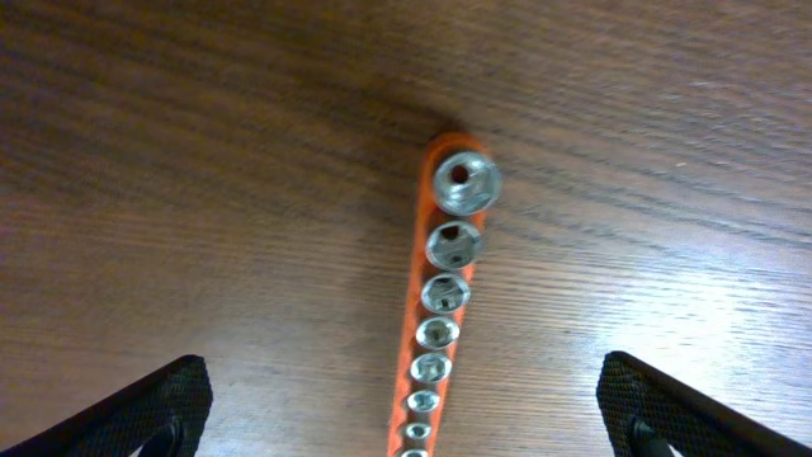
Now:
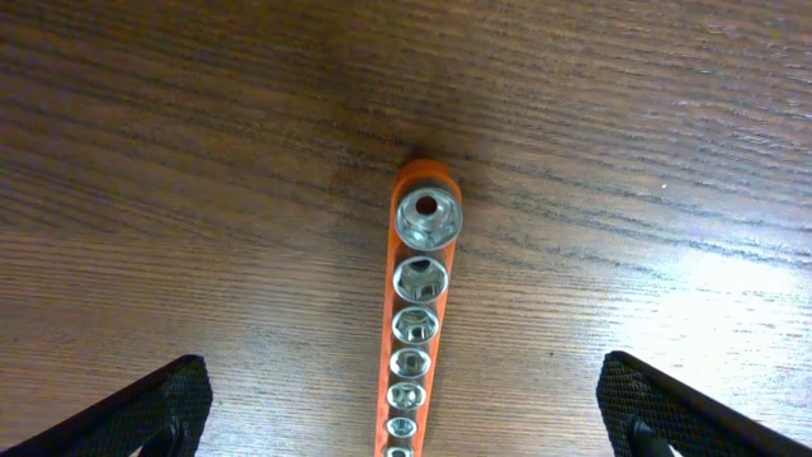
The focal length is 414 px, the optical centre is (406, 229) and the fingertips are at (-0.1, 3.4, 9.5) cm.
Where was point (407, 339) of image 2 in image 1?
[435, 308]
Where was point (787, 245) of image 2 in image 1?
[789, 225]
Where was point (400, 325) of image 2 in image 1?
[428, 294]
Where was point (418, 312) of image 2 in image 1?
[447, 282]
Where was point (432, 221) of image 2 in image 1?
[467, 187]
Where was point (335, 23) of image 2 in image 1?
out of view
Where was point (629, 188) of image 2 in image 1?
[648, 166]
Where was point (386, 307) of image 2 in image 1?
[413, 277]
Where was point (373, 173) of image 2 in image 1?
[405, 145]
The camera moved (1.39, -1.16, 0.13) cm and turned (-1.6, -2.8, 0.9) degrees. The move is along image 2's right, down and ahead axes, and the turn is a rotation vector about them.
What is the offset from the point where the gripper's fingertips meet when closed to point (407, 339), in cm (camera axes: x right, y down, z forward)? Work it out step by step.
Same point in image 1: (435, 308)
Lens distortion: small
Without the rotation = (435, 308) rotated by (1.6, 2.8, -0.9) degrees = (456, 296)
Disparity in x = 456 − 407 = 49 px
Pixels from centre = 456 − 406 = 50 px
Depth = (focal length × move right − pixels from centre × move ahead) / disparity = (414 × 1.39 − 50 × 0.13) / 49 = (575.46 − 6.5) / 49 = 568.96 / 49 = 11.6 cm
Right of the camera = (x − centre x) × depth / focal length = (407 − 406) × 11.6 / 414 = 0.0 cm
Down from the camera = (y − centre y) × depth / focal length = (339 − 229) × 11.6 / 414 = 3.1 cm
From the fingertips = (right, down, depth) − fingertips = (0.0, 3.1, 11.6) − (-0.1, 3.4, 9.5) = (0.1, -0.3, 2.1) cm
Between the fingers? no
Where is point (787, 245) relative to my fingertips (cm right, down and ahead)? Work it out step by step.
Same point in image 1: (789, 225)
Lens distortion: small
Without the rotation = (789, 225) rotated by (1.6, 2.8, -0.9) degrees = (829, 206)
Disparity in x = 829 − 787 = 42 px
Pixels from centre = 829 − 406 = 423 px
Depth = (focal length × move right − pixels from centre × move ahead) / disparity = (414 × 1.39 − 423 × 0.13) / 42 = (575.46 − 54.99) / 42 = 520.47 / 42 = 12.4 cm
Right of the camera ≈ 11.6 cm
Down from the camera ≈ 0.5 cm
From the fingertips = (right, down, depth) − fingertips = (11.6, 0.5, 12.4) − (-0.1, 3.4, 9.5) = (11.7, -2.9, 2.9) cm
Between the fingers? no
